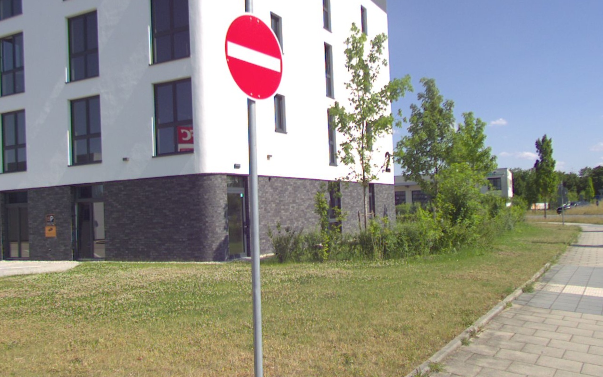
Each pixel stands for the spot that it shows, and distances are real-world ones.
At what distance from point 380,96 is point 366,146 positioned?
151cm

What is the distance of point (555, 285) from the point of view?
8.53m

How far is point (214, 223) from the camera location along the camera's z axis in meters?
15.3

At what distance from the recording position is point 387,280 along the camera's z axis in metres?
9.10

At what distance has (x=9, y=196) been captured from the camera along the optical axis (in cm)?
1895

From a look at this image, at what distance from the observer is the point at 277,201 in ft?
60.4

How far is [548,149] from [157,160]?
130 feet

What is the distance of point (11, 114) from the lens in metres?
19.2

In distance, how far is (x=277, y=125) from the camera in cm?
1935

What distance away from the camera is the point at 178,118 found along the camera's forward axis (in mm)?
16369

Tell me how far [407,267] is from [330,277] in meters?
2.32

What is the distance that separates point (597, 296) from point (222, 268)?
9.13 metres

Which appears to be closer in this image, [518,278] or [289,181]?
[518,278]

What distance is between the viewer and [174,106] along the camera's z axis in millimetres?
16093

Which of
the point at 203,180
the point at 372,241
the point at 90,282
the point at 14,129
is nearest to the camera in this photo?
the point at 90,282

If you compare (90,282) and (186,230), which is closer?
(90,282)

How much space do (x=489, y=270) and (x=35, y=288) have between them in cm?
1023

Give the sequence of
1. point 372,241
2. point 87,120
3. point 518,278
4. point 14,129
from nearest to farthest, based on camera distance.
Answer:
point 518,278 < point 372,241 < point 87,120 < point 14,129

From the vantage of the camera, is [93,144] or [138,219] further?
[93,144]

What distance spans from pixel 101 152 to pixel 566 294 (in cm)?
1514

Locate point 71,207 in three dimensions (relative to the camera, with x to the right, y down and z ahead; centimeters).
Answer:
(-894, 71, 1766)

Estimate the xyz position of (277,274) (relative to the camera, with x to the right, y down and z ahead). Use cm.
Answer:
(-57, 192, 1077)

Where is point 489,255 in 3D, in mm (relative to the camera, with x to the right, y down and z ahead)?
(5157, 1807, 13366)
